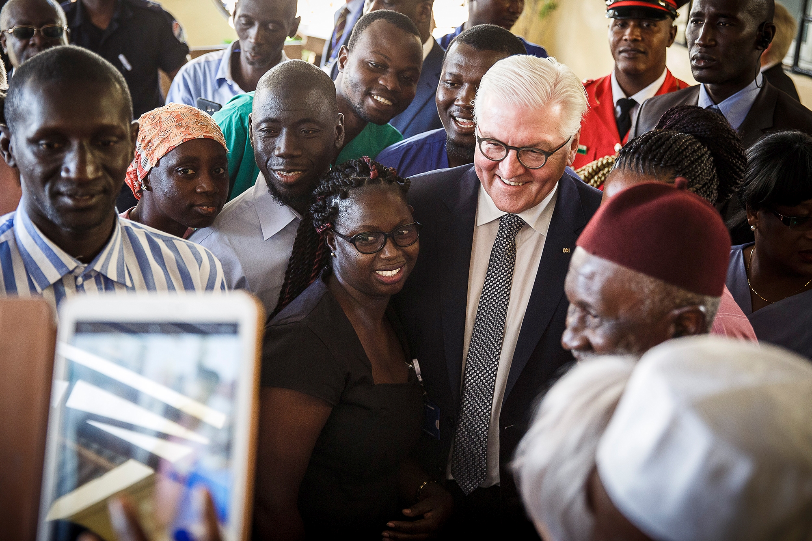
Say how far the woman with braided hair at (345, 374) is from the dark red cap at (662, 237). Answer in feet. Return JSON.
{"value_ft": 1.8}

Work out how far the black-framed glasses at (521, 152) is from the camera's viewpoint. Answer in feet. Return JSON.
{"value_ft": 5.1}

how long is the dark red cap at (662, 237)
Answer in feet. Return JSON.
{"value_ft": 0.6}

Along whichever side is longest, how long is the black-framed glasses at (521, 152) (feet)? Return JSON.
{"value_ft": 0.5}

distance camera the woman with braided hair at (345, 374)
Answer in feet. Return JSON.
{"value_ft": 4.6}

